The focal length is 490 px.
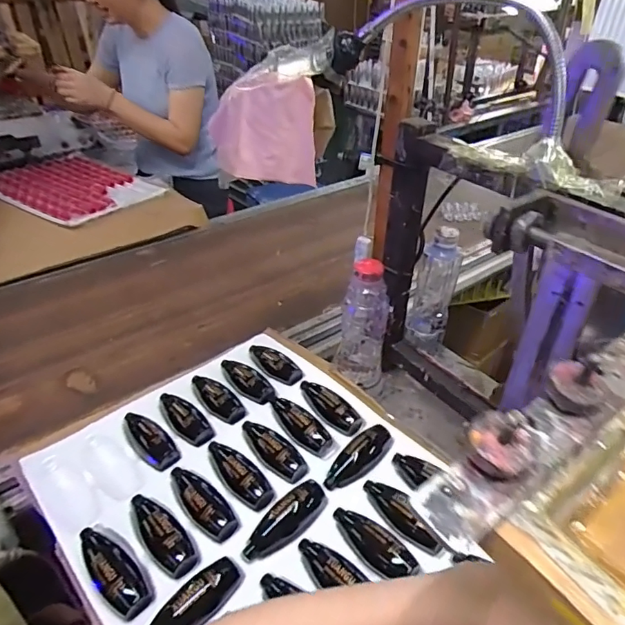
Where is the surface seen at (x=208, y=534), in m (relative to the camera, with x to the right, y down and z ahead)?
(-0.111, 0.236, 0.541)

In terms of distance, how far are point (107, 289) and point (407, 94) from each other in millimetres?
822

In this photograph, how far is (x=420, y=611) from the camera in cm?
29.2

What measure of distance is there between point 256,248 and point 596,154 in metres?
1.225

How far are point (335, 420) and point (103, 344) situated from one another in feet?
1.615

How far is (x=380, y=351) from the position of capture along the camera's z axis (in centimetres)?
72.7

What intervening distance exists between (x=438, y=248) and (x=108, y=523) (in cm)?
52.2

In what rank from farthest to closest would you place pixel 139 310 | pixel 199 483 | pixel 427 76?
pixel 427 76 > pixel 139 310 > pixel 199 483

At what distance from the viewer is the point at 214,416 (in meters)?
0.685

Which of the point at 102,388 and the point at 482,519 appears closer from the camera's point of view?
the point at 482,519

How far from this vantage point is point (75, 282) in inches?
44.55

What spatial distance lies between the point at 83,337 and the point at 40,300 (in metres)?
0.211

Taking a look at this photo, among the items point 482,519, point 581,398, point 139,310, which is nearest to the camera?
point 482,519

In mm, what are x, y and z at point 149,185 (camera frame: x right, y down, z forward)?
(-490, -384, 1484)

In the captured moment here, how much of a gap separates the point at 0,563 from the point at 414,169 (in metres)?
0.718

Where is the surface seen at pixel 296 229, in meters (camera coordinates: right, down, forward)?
(-0.041, -0.217, 1.280)

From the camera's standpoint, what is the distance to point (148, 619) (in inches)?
18.98

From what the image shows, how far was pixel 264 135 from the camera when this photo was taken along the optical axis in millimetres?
595

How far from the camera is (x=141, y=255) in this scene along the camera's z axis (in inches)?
47.25

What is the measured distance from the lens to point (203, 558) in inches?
20.49

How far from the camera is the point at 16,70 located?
139.2cm

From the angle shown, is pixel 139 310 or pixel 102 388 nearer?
pixel 102 388

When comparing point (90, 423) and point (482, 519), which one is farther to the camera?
point (90, 423)
